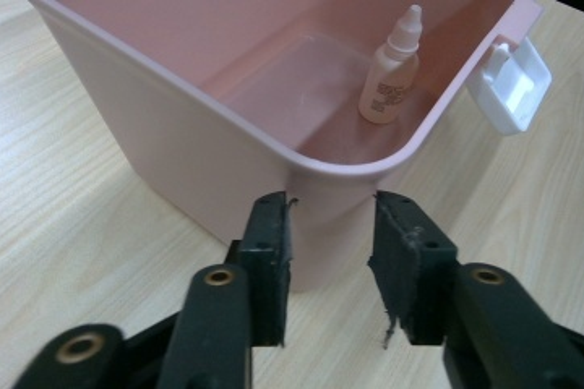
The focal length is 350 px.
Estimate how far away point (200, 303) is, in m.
0.060
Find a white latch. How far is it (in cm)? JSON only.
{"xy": [513, 76], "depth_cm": 14.1}
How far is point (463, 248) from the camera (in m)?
0.216
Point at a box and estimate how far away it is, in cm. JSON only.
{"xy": [161, 136], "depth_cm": 13.3}
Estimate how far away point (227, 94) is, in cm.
26.6
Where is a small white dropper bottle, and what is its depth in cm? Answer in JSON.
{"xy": [390, 68], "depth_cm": 22.7}
